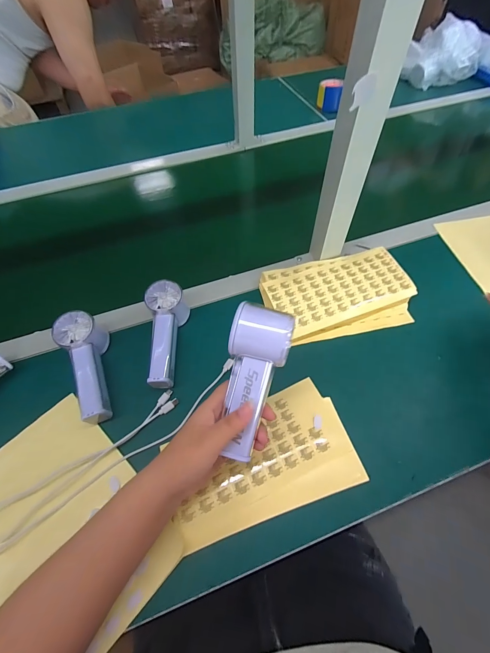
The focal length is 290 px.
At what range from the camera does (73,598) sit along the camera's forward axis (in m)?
0.248

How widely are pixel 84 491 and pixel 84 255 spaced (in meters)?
1.104

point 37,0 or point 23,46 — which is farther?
point 23,46

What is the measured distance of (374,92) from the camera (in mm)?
302

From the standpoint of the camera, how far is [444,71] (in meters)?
0.872

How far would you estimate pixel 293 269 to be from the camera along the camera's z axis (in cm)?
48.5

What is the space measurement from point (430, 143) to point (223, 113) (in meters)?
1.091

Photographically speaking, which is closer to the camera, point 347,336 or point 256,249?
point 347,336

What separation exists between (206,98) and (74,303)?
93.5cm

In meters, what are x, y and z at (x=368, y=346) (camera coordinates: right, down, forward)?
(0.184, 0.029, 0.435)

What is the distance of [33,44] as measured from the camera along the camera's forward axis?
86.9 centimetres

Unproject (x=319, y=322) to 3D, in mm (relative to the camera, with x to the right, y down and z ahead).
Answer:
(112, -5, 436)

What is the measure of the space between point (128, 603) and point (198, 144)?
1049 mm

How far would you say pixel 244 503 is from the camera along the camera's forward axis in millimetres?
332

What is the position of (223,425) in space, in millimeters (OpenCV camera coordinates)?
(-20, 91, 268)

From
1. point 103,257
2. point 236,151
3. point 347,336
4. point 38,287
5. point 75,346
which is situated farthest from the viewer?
point 103,257

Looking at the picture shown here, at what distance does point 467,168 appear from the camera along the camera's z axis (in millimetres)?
1504

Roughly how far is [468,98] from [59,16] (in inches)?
48.57

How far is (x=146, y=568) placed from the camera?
300mm

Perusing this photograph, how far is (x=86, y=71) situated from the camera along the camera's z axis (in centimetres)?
88.1

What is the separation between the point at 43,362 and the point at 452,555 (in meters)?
1.122

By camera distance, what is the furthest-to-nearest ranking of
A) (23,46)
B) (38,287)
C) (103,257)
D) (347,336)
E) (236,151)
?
(103,257) → (38,287) → (23,46) → (236,151) → (347,336)

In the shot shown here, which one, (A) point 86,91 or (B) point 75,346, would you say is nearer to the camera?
(B) point 75,346
